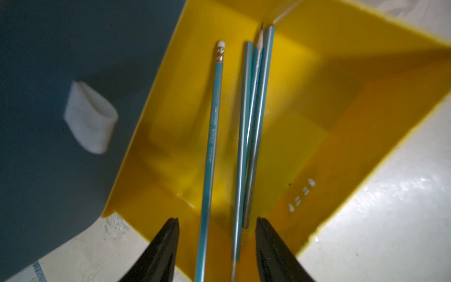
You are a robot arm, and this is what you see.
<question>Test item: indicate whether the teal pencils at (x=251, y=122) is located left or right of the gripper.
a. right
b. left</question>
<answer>a</answer>
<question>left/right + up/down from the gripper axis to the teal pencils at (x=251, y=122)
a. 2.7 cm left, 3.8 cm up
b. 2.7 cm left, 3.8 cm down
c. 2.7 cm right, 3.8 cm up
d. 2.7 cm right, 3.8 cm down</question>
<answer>c</answer>
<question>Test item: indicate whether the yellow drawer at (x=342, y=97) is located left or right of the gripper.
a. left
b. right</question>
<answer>b</answer>
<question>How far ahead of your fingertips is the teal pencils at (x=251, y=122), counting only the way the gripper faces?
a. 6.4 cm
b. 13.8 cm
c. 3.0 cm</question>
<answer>a</answer>
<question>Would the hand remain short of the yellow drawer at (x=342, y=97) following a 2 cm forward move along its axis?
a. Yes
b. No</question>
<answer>a</answer>
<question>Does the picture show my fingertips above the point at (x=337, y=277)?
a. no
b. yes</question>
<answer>b</answer>
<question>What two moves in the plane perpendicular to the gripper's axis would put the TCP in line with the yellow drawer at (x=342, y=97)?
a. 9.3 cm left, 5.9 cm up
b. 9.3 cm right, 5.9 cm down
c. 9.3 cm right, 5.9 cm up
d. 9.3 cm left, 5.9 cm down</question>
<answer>c</answer>
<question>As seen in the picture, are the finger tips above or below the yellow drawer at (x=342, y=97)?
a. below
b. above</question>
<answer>a</answer>
